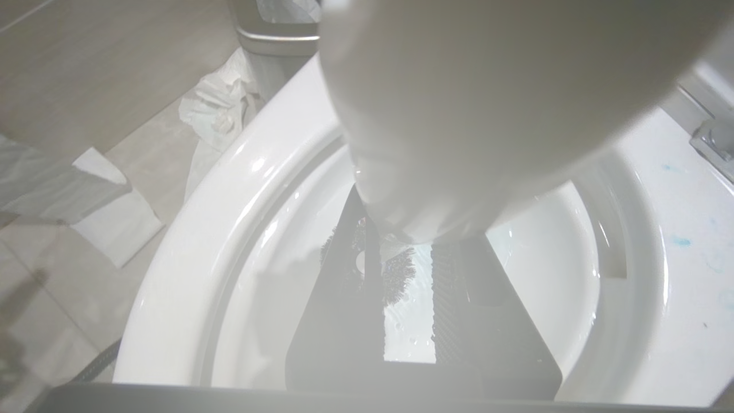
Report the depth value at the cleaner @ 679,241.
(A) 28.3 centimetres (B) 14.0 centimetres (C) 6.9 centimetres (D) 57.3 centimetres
(A)
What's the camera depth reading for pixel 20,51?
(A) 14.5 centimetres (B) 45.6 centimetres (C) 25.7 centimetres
(B)
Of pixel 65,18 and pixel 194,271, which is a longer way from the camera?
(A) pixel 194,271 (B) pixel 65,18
(B)
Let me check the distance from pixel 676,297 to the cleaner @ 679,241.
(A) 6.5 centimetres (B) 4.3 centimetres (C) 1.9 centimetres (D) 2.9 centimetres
(B)
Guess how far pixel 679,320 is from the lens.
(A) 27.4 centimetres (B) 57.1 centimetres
(A)
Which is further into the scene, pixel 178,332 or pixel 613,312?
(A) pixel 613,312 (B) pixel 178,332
(A)
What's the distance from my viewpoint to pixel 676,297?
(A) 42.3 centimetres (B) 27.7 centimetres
(B)
